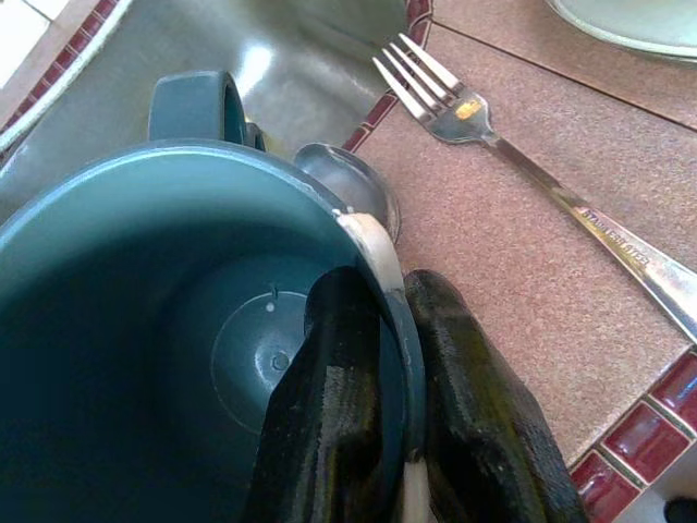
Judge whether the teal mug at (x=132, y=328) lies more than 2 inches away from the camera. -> yes
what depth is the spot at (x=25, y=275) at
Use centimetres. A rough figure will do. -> 7 centimetres
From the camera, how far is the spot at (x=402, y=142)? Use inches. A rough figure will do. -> 8 inches
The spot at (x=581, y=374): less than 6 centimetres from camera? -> no
